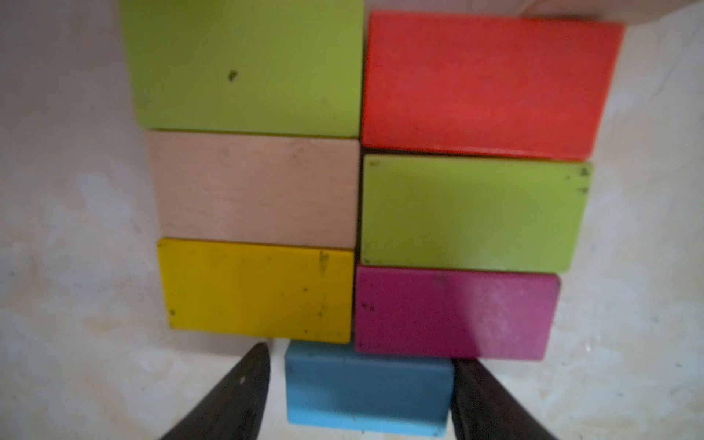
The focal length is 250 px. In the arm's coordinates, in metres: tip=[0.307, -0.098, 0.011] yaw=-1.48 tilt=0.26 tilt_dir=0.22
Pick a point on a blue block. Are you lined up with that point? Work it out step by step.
Blue block: at (365, 388)
Spot straight below the gripper: (356, 357)
Offset right in the picture ≈ 0.004 m
Offset up in the picture ≈ -0.001 m
Picture right, in the arm's axes = (cos(yaw), sin(yaw)) = (cos(-1.48), sin(-1.48)) = (0.091, -0.996)
Picture up, in the arm's axes = (-sin(yaw), cos(yaw)) = (0.996, 0.091)
Move = offset right × picture right + offset up × picture up = 0.004 × (0.091, -0.996) + (-0.001) × (0.996, 0.091) = (-0.001, -0.004) m
New position = tip + move = (0.307, -0.098) + (-0.001, -0.004) = (0.306, -0.102) m
Distance to move = √((-0.001)² + (-0.004)²) = 0.004 m
Lined up (within 0.02 m)? 0.004 < 0.02, so yes
